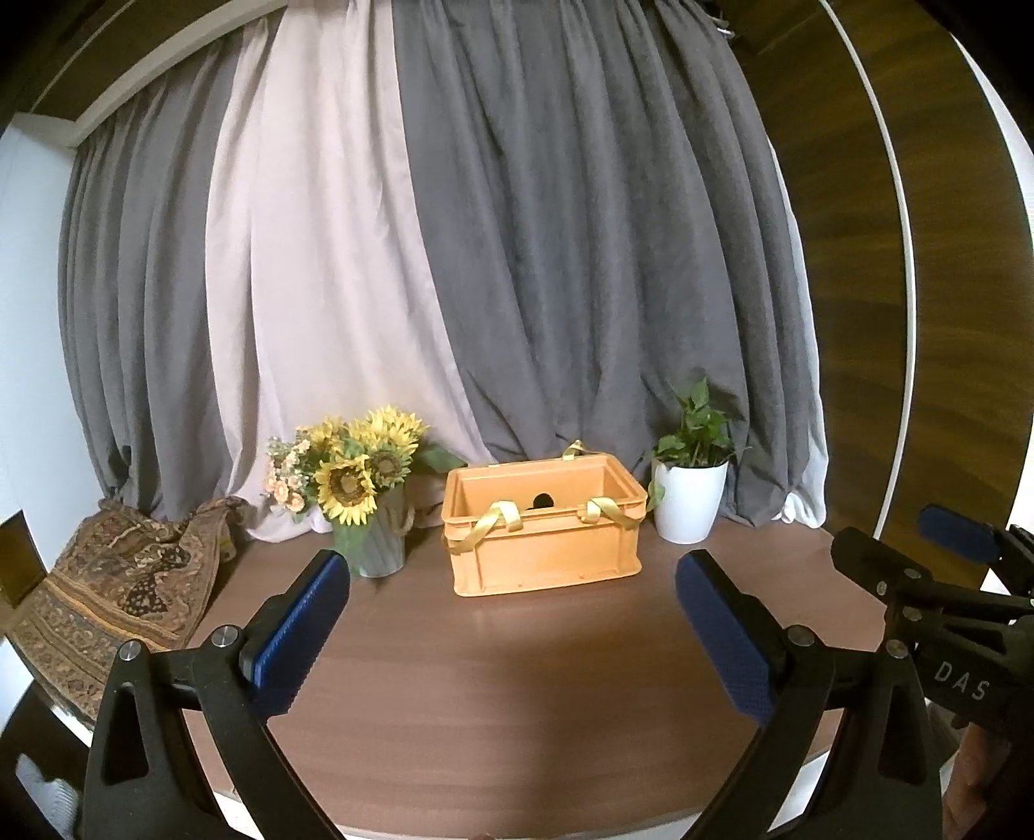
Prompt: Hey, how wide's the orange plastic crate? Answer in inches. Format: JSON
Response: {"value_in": 11.3}

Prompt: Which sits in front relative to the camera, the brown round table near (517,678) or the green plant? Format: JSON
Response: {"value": "brown round table"}

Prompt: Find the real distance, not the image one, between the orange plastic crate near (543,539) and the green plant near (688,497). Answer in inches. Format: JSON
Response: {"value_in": 10.2}

